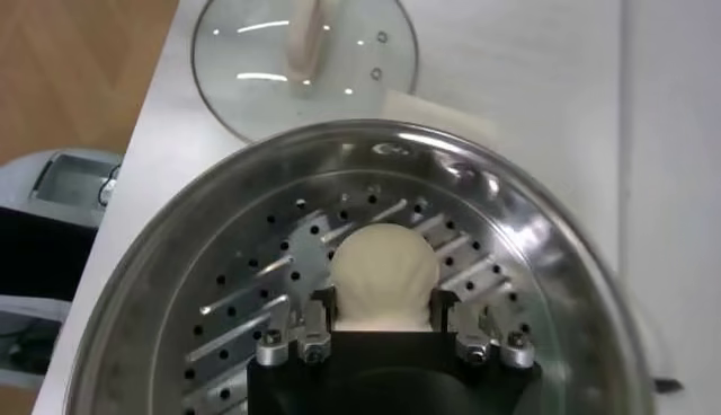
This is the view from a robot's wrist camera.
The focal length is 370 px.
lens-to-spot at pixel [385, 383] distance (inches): 5.2
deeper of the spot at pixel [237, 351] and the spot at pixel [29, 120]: spot at pixel [29, 120]
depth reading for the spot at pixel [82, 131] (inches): 43.6
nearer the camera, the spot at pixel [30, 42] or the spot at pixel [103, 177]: spot at pixel [103, 177]
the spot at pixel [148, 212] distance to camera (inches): 15.3
